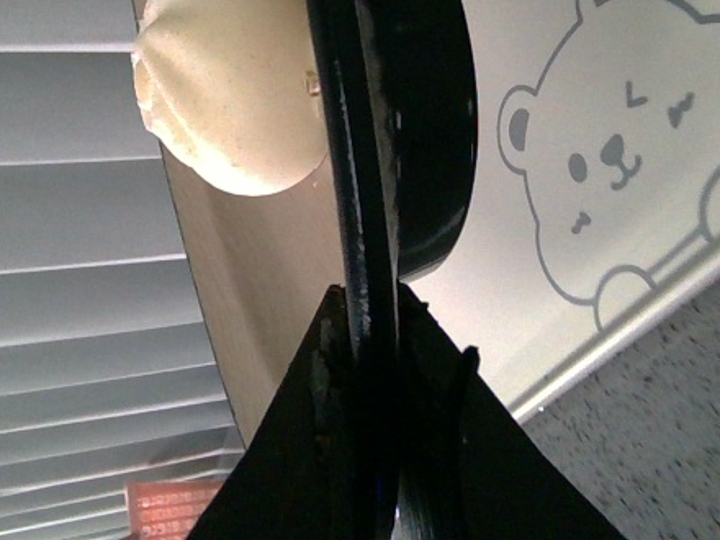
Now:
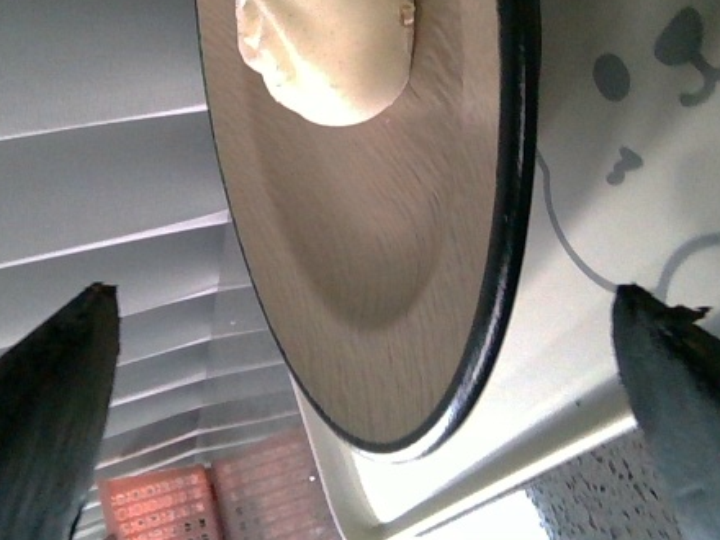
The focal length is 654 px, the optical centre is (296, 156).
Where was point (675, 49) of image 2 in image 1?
[609, 156]
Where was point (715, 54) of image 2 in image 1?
[628, 162]
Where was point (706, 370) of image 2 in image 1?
on the gripper
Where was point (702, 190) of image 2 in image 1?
[619, 239]
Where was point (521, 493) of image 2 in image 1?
hidden
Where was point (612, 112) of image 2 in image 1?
[577, 189]
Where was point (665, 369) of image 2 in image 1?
on the gripper
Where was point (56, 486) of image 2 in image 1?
on the gripper
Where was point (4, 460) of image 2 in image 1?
on the gripper
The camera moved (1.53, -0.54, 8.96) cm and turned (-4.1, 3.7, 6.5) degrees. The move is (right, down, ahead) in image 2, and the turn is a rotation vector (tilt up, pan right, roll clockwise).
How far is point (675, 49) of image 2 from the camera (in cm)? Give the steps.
Match in image 1: (609, 156)
Lens distortion: small
Corrected for the turn = (609, 156) rotated by (4.1, -3.7, -6.5) degrees = (555, 78)
Parallax in x = 555 − 675 = -120 px
Pixels from centre = 555 − 296 = 259 px
Depth = (focal length × move right − pixels from centre × move ahead) ÷ parallax = (654 × 1.53 − 259 × 8.96) ÷ (-120) = (1000.62 − 2320.64) ÷ (-120) = -1320.02 ÷ (-120) = 11.0 cm
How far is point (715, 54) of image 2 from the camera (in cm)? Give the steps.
Match in image 1: (628, 162)
Lens distortion: small
Corrected for the turn = (628, 162) rotated by (4.1, -3.7, -6.5) degrees = (574, 81)
Parallax in x = 574 − 715 = -141 px
Pixels from centre = 574 − 296 = 278 px
Depth = (focal length × move right − pixels from centre × move ahead) ÷ parallax = (654 × 1.53 − 278 × 8.96) ÷ (-141) = (1000.62 − 2490.88) ÷ (-141) = -1490.26 ÷ (-141) = 10.6 cm
